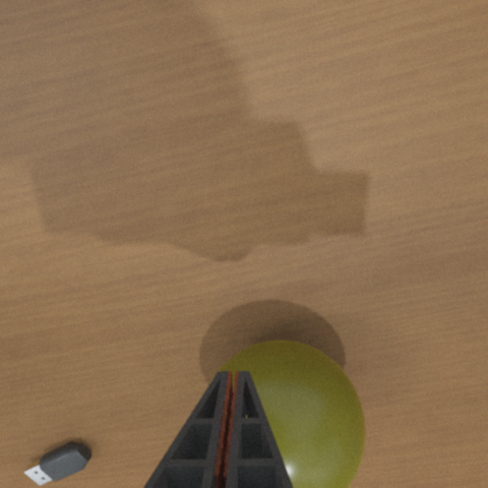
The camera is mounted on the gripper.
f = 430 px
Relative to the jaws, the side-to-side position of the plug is 0.097 metres to the left.
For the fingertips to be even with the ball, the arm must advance 0.019 metres.
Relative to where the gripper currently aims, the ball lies 0.022 metres to the right and 0.025 metres down.
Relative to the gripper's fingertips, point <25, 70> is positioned 0.075 metres to the left, 0.083 metres up and 0.066 metres forward.
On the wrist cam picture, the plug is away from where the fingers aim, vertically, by 0.102 metres down.
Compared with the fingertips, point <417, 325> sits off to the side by 0.076 metres to the right.
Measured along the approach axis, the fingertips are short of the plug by 0.070 metres.
